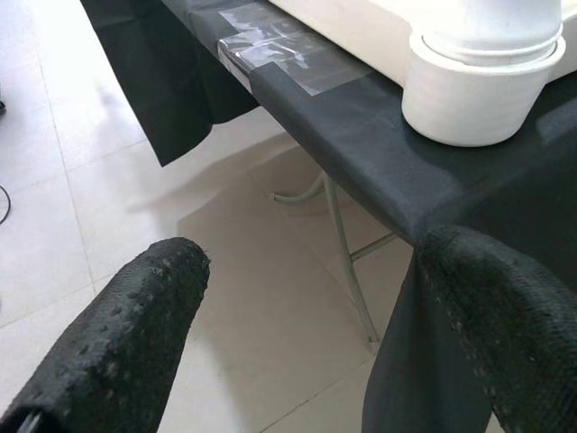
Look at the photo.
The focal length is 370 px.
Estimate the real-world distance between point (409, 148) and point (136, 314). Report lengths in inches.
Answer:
8.0
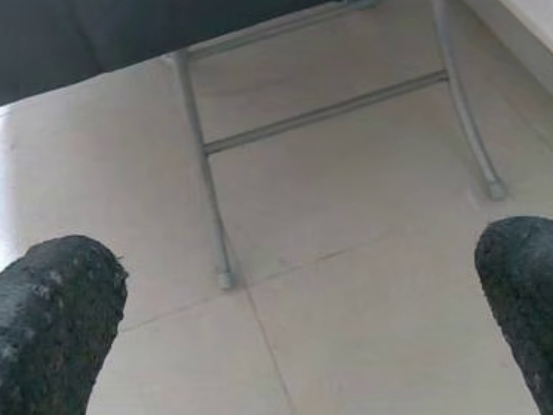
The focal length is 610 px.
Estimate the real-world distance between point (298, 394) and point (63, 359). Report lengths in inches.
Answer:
31.7
